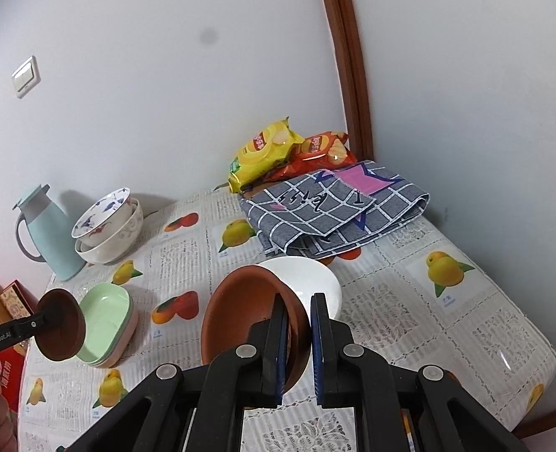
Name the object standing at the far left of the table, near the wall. It is a light blue-grey pitcher with a dark handle.
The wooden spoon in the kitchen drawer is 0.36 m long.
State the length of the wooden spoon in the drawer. 0.36 m
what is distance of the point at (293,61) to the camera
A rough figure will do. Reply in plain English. The depth is 55 cm.
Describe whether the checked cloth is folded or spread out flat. The checked cloth is loosely folded.
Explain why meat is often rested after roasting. Resting lets the juices redistribute so that less is lost when the meat is cut.
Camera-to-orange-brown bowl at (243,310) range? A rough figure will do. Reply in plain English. About 13 cm.
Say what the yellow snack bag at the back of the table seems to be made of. Shiny plastic or foil film
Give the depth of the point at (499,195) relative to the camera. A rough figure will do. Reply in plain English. Approximately 31 cm.
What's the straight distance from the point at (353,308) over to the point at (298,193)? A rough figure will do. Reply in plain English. About 22 cm, straight-line.
